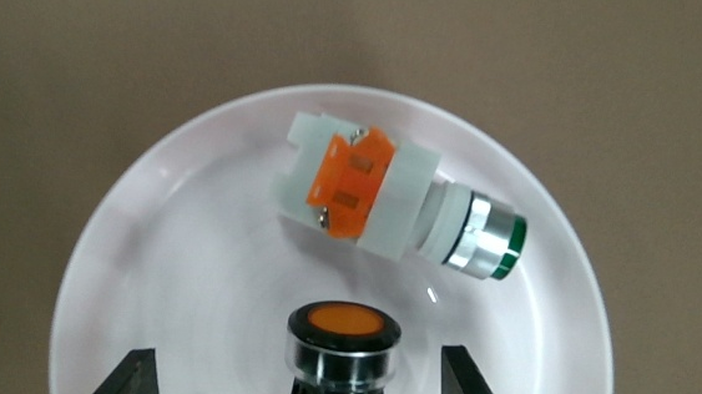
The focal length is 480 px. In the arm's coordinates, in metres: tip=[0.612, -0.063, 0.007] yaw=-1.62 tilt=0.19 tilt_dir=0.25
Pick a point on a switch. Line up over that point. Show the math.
Switch: at (343, 347)
Spot straight below the gripper: (299, 355)
Error right in the picture: about 0.016 m
Error up in the picture: about 0.012 m
Picture right, in the arm's axes = (cos(yaw), sin(yaw)) = (cos(-1.62), sin(-1.62)) = (-0.049, -0.999)
Picture up, in the arm's axes = (-sin(yaw), cos(yaw)) = (0.999, -0.049)
Move = error right * picture right + error up * picture up = 0.016 * (-0.049, -0.999) + 0.012 * (0.999, -0.049) = (0.011, -0.017) m
Goal = tip + move = (0.612, -0.063) + (0.011, -0.017) = (0.623, -0.080) m
Distance to move = sqrt(0.011^2 + (-0.017)^2) = 0.02025 m
Lined up already (within 0.02 m)? 0.02025 >= 0.02, so no
